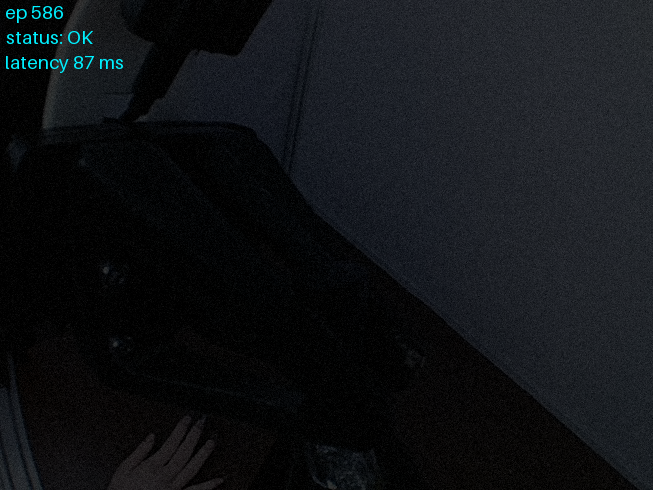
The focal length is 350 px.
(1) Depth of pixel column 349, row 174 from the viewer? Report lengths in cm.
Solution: 76.3
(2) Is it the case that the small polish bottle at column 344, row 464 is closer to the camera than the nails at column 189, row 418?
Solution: yes
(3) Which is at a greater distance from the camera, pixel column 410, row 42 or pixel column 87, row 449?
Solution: pixel column 410, row 42
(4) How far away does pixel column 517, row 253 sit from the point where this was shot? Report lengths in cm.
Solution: 52.6
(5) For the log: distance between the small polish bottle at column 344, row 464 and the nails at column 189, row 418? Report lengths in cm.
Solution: 39.2
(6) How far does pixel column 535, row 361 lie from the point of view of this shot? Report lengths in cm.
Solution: 53.6
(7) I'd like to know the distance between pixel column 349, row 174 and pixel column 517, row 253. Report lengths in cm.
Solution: 40.0
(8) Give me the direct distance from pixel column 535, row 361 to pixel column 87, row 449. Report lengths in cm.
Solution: 72.3
